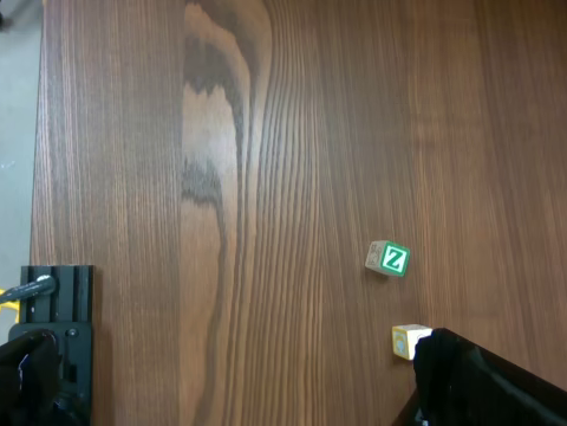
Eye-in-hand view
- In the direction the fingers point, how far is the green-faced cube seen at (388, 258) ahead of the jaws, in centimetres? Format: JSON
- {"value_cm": 26.7}
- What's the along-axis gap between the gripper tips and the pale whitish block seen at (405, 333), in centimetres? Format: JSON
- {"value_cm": 23.5}
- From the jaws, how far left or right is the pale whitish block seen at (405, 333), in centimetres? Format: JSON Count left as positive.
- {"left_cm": -17.1}
